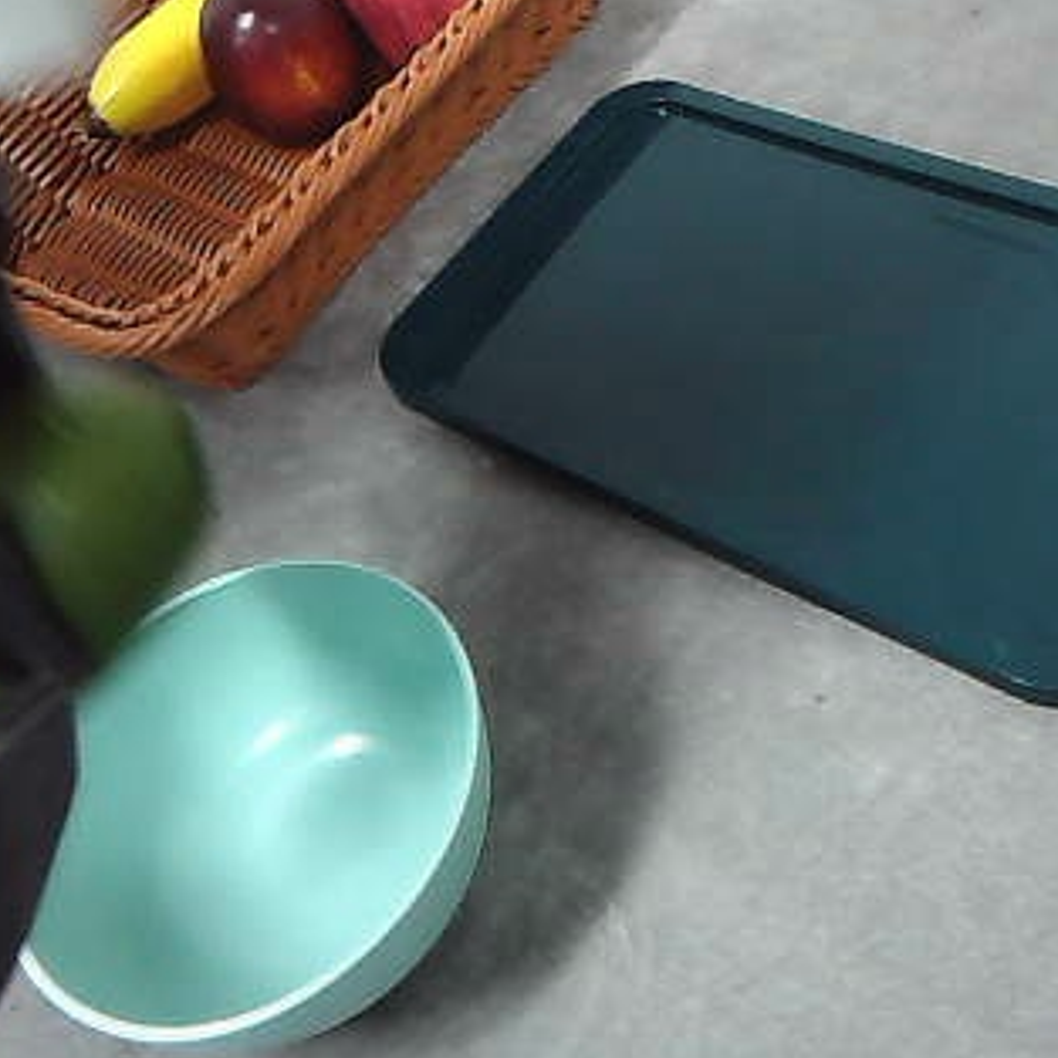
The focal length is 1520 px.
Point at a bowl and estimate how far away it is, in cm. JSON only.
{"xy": [272, 806], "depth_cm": 41.0}
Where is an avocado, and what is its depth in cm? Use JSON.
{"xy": [103, 515], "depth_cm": 29.4}
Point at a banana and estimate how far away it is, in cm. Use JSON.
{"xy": [184, 42], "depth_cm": 58.2}
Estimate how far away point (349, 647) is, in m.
0.404
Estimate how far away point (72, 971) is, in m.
0.347
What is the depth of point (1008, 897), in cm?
35.4
